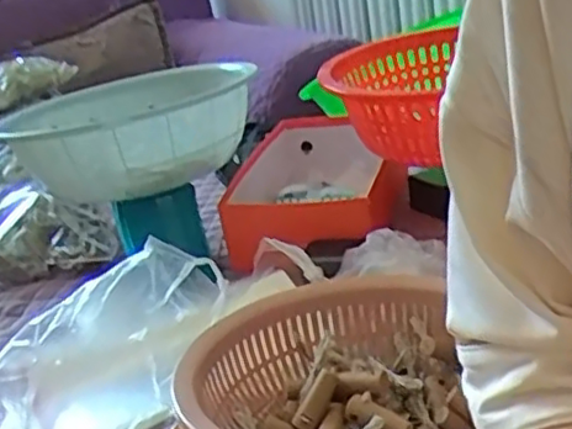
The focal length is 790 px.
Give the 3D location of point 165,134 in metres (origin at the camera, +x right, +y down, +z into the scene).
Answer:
(-0.129, -0.085, 0.843)

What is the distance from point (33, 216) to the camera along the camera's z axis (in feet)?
3.545

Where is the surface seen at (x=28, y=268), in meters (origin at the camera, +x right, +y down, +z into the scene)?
(-0.342, 0.071, 1.049)

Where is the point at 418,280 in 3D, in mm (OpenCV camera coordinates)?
(122, 60, 721)

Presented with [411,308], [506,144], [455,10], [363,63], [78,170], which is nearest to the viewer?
[506,144]

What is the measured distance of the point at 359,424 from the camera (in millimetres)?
590

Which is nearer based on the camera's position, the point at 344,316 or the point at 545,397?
the point at 545,397

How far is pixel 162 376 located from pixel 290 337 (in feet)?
0.395

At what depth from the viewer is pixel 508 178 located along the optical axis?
0.309 metres

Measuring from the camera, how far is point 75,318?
0.703 meters

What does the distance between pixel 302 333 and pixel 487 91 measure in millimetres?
443

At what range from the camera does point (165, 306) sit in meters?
0.739

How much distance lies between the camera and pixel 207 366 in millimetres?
632

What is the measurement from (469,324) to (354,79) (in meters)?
0.751

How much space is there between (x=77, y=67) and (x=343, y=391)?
1.116 m

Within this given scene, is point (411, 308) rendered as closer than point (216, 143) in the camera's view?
Yes

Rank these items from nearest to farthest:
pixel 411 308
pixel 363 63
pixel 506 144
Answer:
1. pixel 506 144
2. pixel 411 308
3. pixel 363 63

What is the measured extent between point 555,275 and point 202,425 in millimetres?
308

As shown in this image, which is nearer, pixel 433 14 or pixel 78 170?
pixel 78 170

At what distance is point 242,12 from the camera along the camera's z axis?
6.718 ft

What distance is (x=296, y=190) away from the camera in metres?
1.075

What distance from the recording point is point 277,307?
2.335ft

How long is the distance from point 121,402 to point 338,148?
0.619 meters
